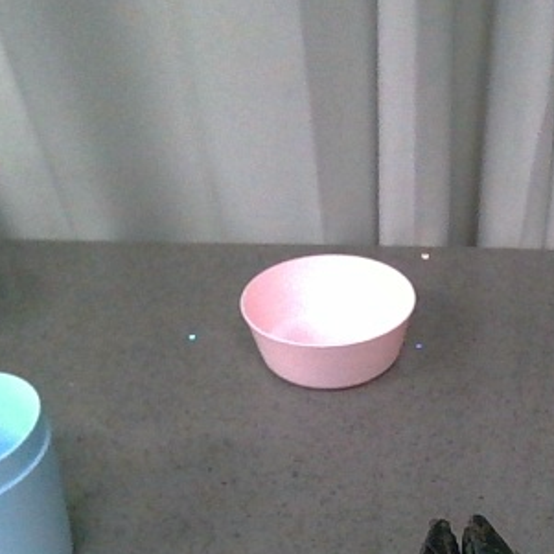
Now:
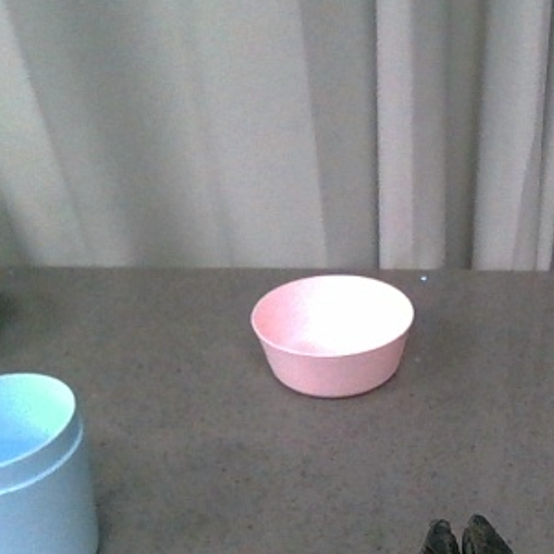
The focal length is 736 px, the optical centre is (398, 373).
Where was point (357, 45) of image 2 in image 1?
[357, 3]
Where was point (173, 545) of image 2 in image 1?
out of view
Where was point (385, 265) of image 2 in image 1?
[385, 241]
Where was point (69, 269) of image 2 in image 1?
[49, 243]
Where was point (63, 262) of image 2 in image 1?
[43, 235]
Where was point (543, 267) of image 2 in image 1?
[553, 244]
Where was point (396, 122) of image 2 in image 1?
[398, 88]
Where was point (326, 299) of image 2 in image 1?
[321, 280]
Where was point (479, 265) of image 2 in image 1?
[485, 241]
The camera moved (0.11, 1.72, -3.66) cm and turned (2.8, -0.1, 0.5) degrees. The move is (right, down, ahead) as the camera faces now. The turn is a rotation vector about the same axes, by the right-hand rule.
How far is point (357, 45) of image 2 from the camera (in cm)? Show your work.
In image 1: (357, 3)
Lens distortion: small
Corrected for the turn = (357, 3) rotated by (-2.8, 0.1, -0.5) degrees = (356, 47)
Parallax in y = 47 - 45 = 2 px, too small to triangulate
Estimated depth ≈ 60.8 cm
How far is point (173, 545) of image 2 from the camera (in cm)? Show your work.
In image 1: out of view, so can't triangulate
Estimated depth ≈ 41.3 cm
